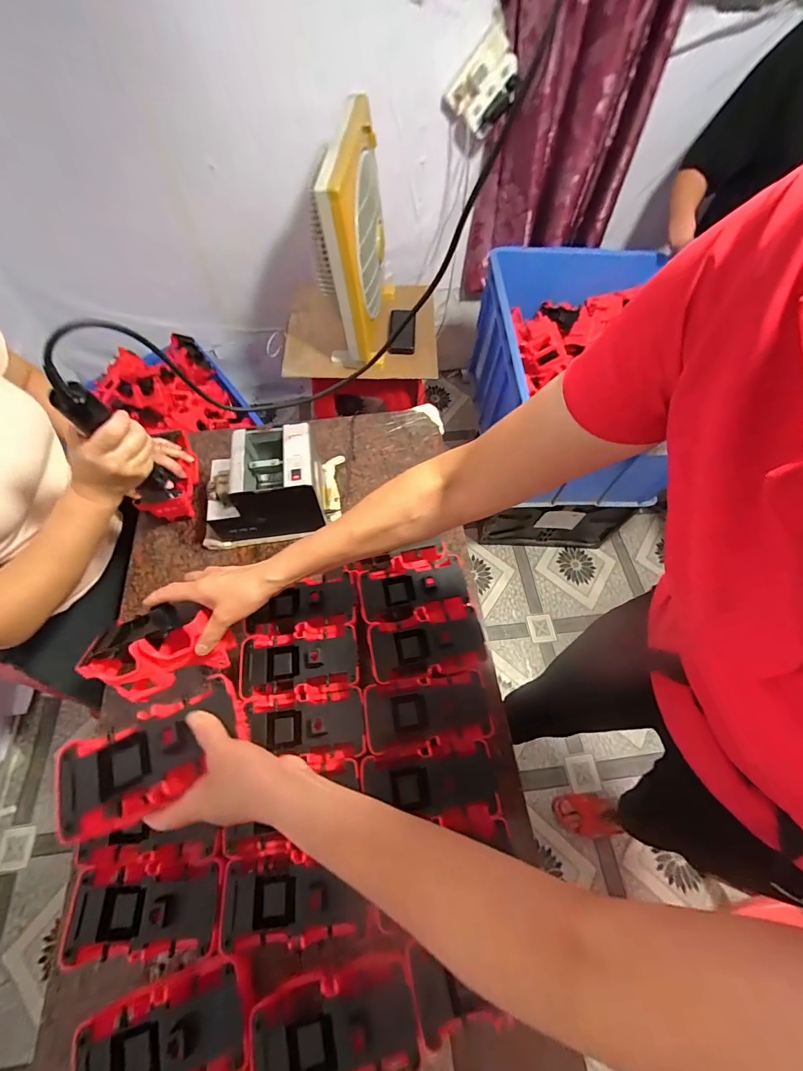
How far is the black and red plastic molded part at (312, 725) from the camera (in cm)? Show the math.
Opposite edges: (250, 738), (364, 721)
Physical span ≈ 14.5 cm
Span in pixels = √((364 - 250)² + (738 - 721)²) = 115 px
Focal length ≈ 410 px
Distance = focal length · physical span / span in pixels = 410 · 14.5 / 115 = 51.7 cm
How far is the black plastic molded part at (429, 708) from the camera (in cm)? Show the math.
Opposite edges: (365, 722), (490, 699)
Physical span ≈ 16.2 cm
Span in pixels = √((490 - 365)² + (722 - 699)²) = 127 px
Distance = focal length · physical span / span in pixels = 410 · 16.2 / 127 = 52.3 cm
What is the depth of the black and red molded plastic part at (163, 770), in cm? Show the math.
Opposite edges: (56, 806), (245, 715)
Physical span ≈ 19.0 cm
Span in pixels = √((245 - 56)² + (806 - 715)²) = 210 px
Distance = focal length · physical span / span in pixels = 410 · 19.0 / 210 = 37.1 cm
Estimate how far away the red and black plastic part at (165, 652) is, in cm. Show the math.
Opposite edges: (77, 670), (208, 619)
Physical span ≈ 16.9 cm
Span in pixels = √((208 - 77)² + (670 - 619)²) = 141 px
Distance = focal length · physical span / span in pixels = 410 · 16.9 / 141 = 49.1 cm
